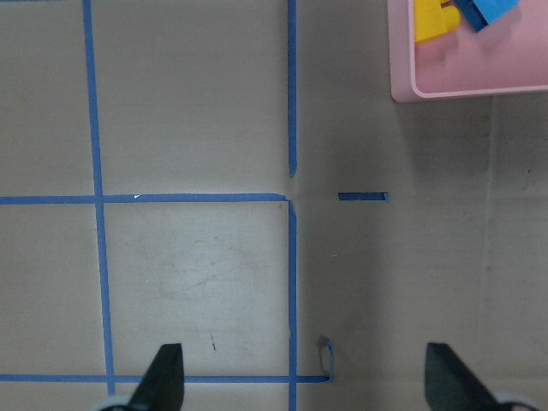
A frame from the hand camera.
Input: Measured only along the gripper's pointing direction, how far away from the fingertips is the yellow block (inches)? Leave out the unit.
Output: 11.7
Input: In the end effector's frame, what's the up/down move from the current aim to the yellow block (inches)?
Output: up 8.9
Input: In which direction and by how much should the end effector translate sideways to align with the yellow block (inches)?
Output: right 6.3
